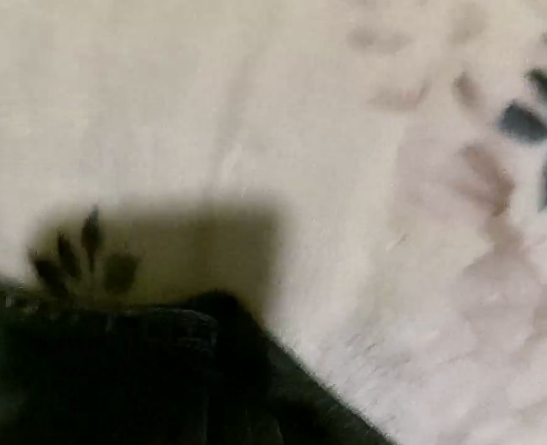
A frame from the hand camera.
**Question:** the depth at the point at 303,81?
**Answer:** 9.8 cm

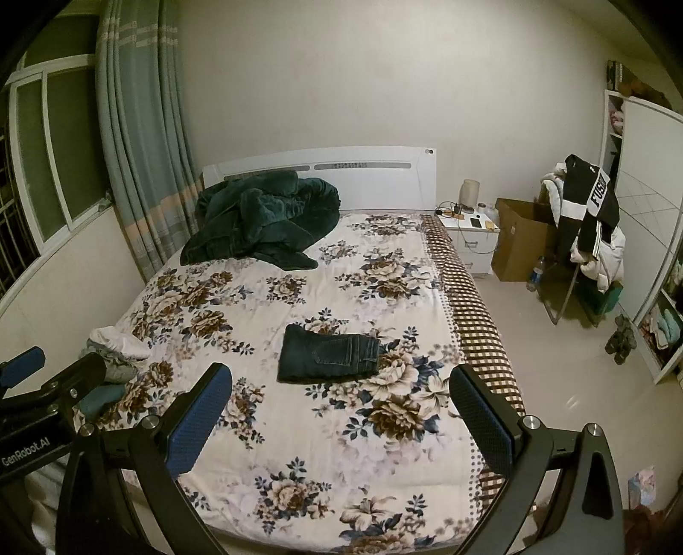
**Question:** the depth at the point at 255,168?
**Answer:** 190.6 cm

